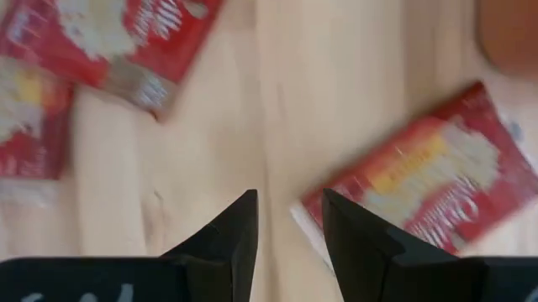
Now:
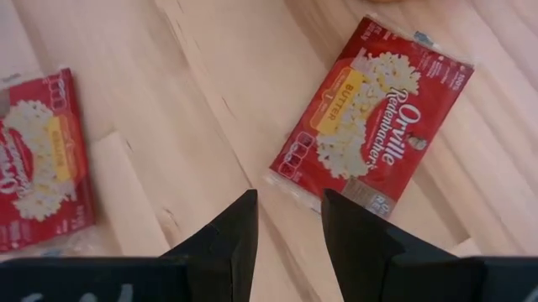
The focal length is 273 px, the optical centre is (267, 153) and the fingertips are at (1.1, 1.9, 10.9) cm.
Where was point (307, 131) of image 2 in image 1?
[359, 178]
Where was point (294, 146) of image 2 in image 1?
[337, 188]
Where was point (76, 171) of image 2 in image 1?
[53, 100]
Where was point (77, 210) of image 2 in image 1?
[37, 153]
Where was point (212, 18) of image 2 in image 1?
out of view
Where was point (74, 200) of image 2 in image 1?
[36, 137]
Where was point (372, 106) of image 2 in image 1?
[437, 184]
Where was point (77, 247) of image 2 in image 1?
[21, 200]
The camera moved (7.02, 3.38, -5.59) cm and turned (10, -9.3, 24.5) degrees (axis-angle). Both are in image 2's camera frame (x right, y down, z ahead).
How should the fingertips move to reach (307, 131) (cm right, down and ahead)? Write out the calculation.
Match in image 1: (359, 178)
Lens distortion: small
Without the rotation = (359, 178) rotated by (-10, 9.3, -24.5) degrees = (426, 175)
Disparity in x = 426 - 307 = 119 px
Pixels from centre = 426 - 267 = 159 px
Depth = (focal length · move right - pixels from centre · move ahead) / disparity = (273 · 7.02 - 159 · (-5.59)) / 119 = (1916.46 - (-888.81)) / 119 = 2805.27 / 119 = 23.6 cm
Right of the camera = (x - centre x) · depth / focal length = (307 - 267) · 23.6 / 273 = 3.5 cm
Down from the camera = (y - centre y) · depth / focal length = (131 - 153) · 23.6 / 273 = -1.9 cm
From the fingertips = (right, down, depth) - fingertips = (3.5, -1.9, 23.6) - (1.1, 1.9, 10.9) = (2.4, -3.8, 12.7) cm
Between the fingers? no
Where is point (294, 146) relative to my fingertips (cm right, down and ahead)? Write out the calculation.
Match in image 1: (337, 188)
Lens distortion: small
Without the rotation = (337, 188) rotated by (-10, 9.3, -24.5) degrees = (408, 195)
Disparity in x = 408 - 294 = 114 px
Pixels from centre = 408 - 267 = 141 px
Depth = (focal length · move right - pixels from centre · move ahead) / disparity = (273 · 7.02 - 141 · (-5.59)) / 114 = (1916.46 - (-788.19)) / 114 = 2704.65 / 114 = 23.7 cm
Right of the camera = (x - centre x) · depth / focal length = (294 - 267) · 23.7 / 273 = 2.3 cm
Down from the camera = (y - centre y) · depth / focal length = (146 - 153) · 23.7 / 273 = -0.6 cm
From the fingertips = (right, down, depth) - fingertips = (2.3, -0.6, 23.7) - (1.1, 1.9, 10.9) = (1.2, -2.5, 12.8) cm
Between the fingers? no
